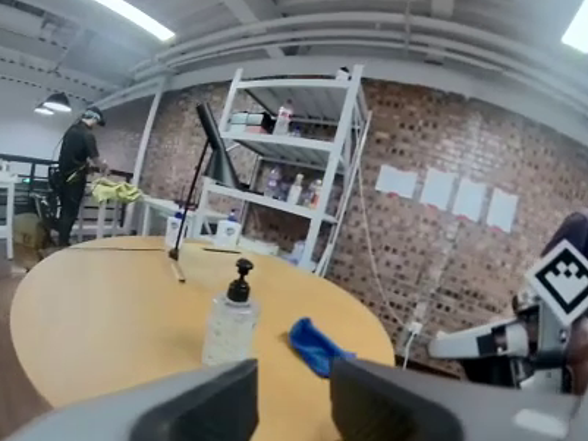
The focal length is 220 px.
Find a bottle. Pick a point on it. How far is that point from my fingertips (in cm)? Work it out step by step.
Where the fingertips would meet: at (299, 353), depth ≈ 11.0 cm
Bottle: at (235, 314), depth ≈ 27.9 cm
Forward = object depth − fingertip depth = 27.9 − 11.0 = 16.9 cm
Right of the fingertips ≈ -7.2 cm
Down from the fingertips ≈ 2.8 cm
Straight-line distance = √(forward² + right² + down²) = √(16.9² + (-7.2)² + 2.8²) = 18.6 cm
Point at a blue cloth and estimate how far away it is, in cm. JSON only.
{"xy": [307, 339], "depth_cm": 39.9}
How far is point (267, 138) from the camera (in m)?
1.336
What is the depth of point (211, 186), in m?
1.549
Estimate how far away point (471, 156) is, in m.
1.291
